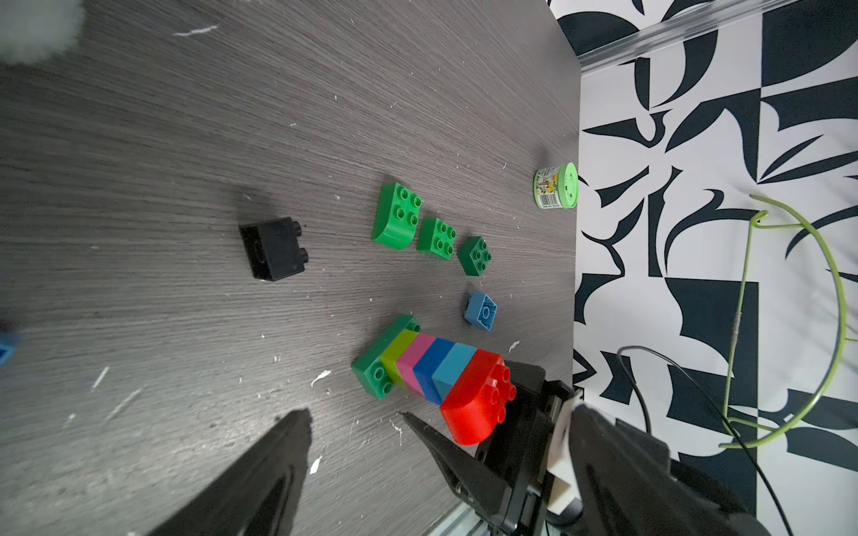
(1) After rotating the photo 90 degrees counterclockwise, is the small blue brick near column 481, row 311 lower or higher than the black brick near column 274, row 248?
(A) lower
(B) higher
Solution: (B)
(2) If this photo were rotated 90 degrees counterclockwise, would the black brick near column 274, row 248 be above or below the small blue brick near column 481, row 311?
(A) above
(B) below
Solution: (B)
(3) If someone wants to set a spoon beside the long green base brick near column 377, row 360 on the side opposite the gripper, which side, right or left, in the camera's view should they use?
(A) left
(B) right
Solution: (A)
